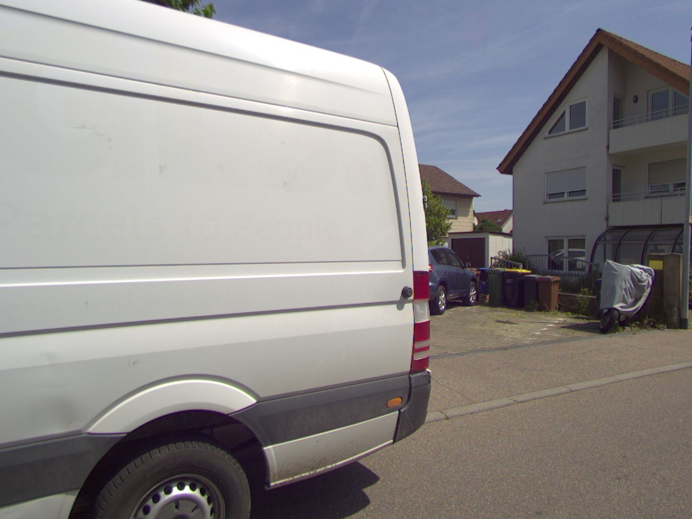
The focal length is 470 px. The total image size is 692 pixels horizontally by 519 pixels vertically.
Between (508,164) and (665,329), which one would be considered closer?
(665,329)

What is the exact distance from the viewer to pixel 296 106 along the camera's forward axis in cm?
241

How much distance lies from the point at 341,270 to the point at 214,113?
3.21 feet

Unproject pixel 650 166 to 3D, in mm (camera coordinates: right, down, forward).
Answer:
(11800, -3482, 18673)

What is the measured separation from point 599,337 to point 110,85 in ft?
28.9

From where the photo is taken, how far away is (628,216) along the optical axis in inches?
708

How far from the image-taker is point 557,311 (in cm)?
1215

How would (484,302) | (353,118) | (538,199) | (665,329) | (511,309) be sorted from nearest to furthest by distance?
(353,118) < (665,329) < (511,309) < (484,302) < (538,199)

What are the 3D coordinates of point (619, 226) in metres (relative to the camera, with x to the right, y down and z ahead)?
(10.99, -1.28, 19.33)

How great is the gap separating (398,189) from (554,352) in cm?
560

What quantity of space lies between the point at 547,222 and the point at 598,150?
3463 mm

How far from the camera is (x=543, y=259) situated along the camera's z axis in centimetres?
2115

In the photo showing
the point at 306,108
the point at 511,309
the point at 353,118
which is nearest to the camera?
the point at 306,108

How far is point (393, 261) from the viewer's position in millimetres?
2707

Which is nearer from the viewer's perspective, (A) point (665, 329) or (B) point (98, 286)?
(B) point (98, 286)

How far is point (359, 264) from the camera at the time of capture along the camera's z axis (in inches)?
101

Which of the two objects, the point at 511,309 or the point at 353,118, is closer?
the point at 353,118

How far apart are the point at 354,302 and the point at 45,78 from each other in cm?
170

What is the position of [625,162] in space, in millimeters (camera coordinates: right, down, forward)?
(11264, -3760, 19357)

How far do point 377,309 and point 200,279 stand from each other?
102 centimetres

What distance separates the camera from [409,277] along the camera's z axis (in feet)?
9.19

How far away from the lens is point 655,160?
18.6 m

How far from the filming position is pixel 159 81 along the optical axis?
207cm
